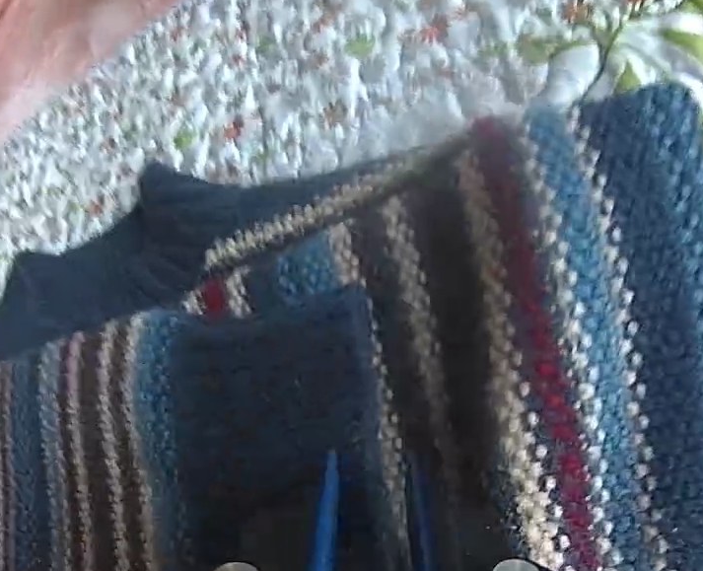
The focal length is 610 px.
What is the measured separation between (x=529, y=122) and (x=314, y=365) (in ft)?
0.286

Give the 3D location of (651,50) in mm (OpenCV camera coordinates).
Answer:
(89, -71, 157)

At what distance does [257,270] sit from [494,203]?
0.084 meters

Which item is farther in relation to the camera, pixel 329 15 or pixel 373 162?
pixel 329 15

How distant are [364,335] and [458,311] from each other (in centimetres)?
3.1

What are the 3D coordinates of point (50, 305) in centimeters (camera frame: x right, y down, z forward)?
(-15.6, 0.9, 28.8)

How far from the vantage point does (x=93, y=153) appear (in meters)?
0.339

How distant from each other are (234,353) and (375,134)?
90 millimetres

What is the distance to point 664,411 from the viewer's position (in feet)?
0.373

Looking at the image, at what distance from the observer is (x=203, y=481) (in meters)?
0.180

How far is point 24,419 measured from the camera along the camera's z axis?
0.248 meters

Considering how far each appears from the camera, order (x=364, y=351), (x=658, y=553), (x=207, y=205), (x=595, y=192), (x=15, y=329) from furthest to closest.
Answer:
(x=15, y=329) → (x=207, y=205) → (x=364, y=351) → (x=595, y=192) → (x=658, y=553)

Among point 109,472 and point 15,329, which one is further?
point 15,329

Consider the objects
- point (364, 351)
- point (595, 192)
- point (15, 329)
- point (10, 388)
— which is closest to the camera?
point (595, 192)

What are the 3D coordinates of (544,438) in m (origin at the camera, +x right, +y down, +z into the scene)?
(0.040, 0.031, 0.118)

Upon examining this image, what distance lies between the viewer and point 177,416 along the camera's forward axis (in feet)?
0.627

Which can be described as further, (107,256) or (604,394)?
(107,256)

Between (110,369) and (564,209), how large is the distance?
17.1cm

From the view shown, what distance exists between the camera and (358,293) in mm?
168

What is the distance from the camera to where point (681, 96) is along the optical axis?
0.129m

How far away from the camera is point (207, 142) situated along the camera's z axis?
0.267 metres

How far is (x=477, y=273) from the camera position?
5.50 inches
